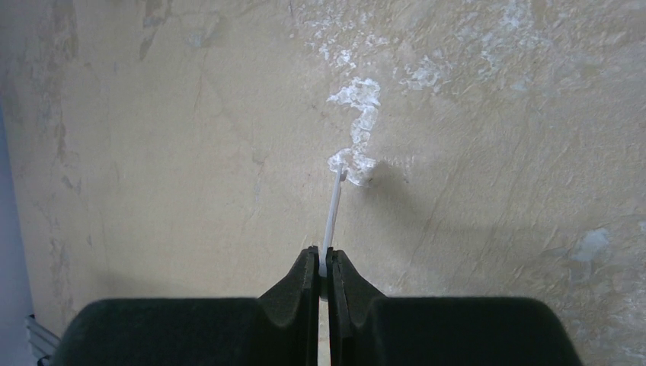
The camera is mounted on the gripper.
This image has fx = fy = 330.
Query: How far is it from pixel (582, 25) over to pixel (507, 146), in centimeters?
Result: The segment joining pixel (582, 25) and pixel (507, 146) has a length of 5.1 centimeters.
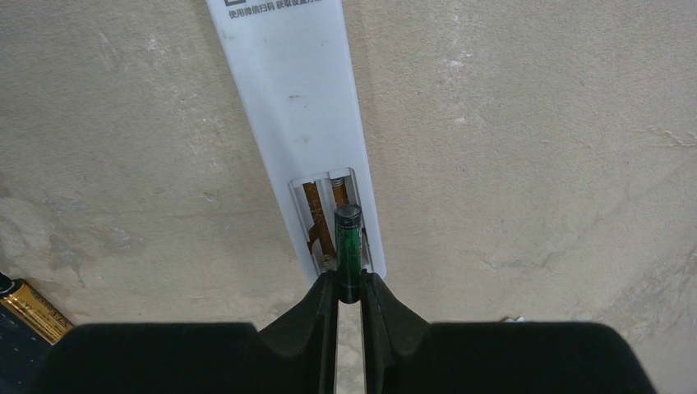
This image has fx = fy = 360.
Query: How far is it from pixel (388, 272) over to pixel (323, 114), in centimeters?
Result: The segment joining pixel (388, 272) and pixel (323, 114) has a length of 10.4 centimeters.
